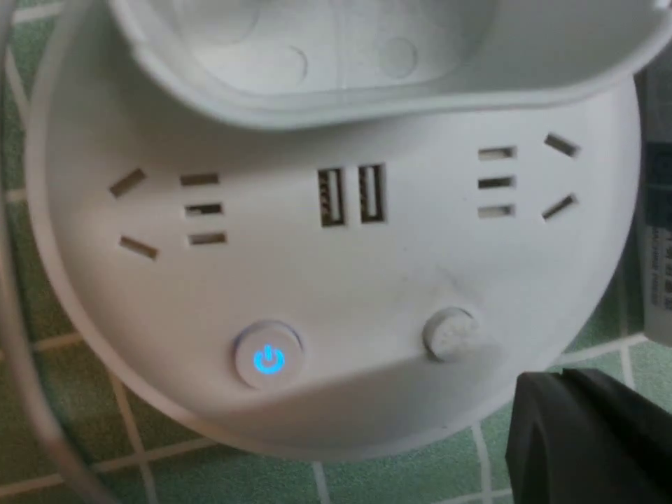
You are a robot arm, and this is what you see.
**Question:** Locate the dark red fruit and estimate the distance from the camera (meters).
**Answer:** Not in the image.

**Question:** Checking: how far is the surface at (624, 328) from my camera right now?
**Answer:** 0.189 metres.

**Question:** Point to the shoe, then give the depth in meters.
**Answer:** No shoe visible.

